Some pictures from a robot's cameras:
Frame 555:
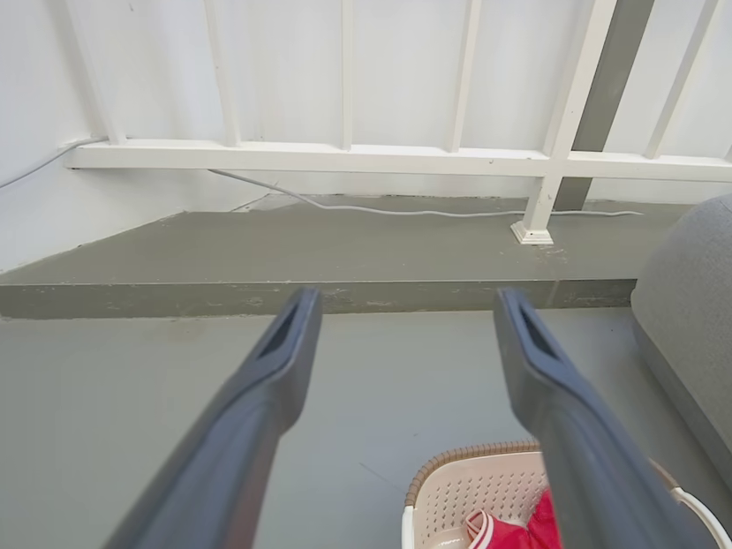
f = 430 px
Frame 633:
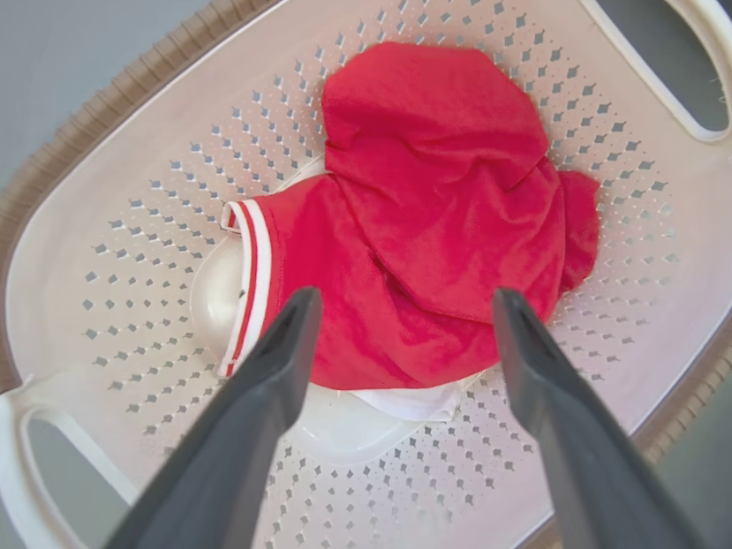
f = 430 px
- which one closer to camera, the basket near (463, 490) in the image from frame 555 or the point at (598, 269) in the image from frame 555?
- The nearer one is the basket near (463, 490) in the image from frame 555.
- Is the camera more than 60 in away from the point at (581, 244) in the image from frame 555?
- No.
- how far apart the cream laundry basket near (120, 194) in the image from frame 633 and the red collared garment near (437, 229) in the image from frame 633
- I'd say 5.8 in.
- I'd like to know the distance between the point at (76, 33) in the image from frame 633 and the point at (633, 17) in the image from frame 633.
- Roughly 16.2 in in a straight line.
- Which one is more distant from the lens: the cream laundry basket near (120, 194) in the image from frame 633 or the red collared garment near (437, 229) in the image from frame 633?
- I think the red collared garment.
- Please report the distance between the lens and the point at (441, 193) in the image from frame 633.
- The point at (441, 193) in the image from frame 633 sits about 8.9 in away.
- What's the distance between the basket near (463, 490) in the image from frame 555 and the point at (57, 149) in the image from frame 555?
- That's roughly 31.1 in.
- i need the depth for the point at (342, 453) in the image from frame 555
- The depth is 23.4 in.
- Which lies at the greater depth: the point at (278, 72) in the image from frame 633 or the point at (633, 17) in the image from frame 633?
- the point at (633, 17) in the image from frame 633
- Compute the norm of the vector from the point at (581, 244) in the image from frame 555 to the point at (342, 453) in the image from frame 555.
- It's about 25.8 in.
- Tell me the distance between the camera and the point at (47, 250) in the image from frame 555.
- It's 30.8 in away.
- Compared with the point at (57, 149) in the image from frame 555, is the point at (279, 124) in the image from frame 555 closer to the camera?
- No.
